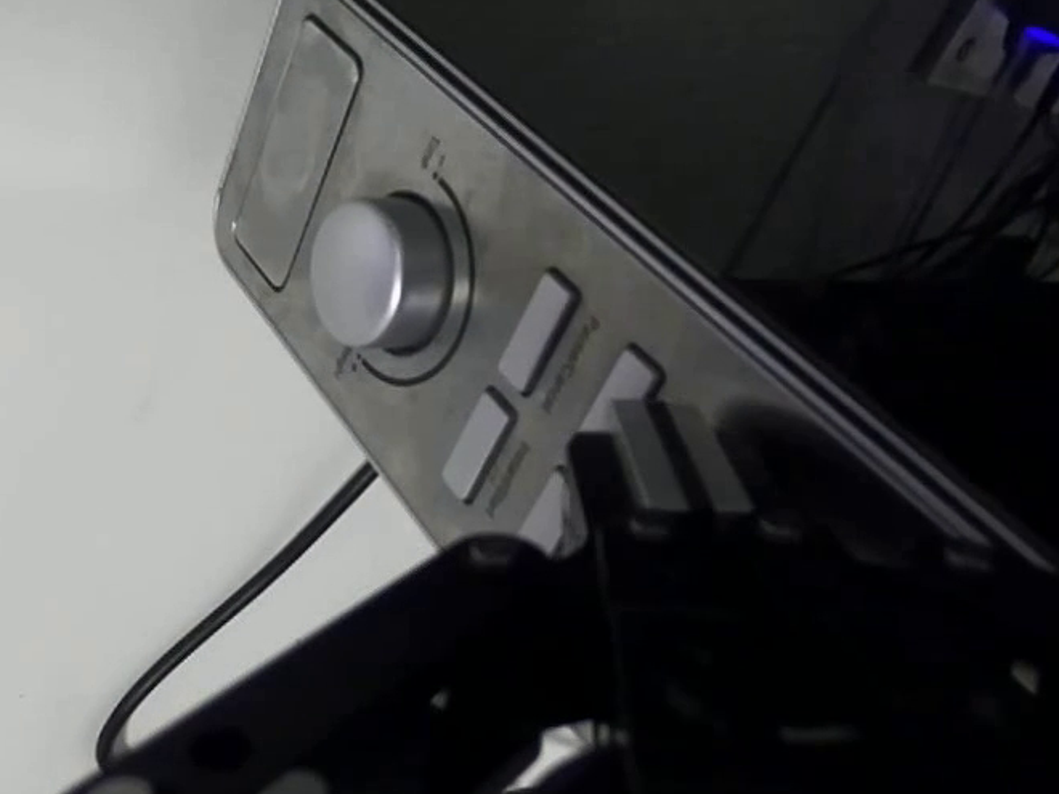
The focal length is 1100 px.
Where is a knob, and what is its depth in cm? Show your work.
Position in the image: (368, 276)
Edge pixels: (381, 198), (381, 352)
Apparent span = 352 - 198 = 154 px
Real span ~ 3.0 cm
Depth = focal length * real span / apparent span = 1100 * 3.0 / 154 = 21.4 cm
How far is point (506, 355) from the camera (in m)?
0.202
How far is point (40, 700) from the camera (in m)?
0.396
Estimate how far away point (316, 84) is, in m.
0.244
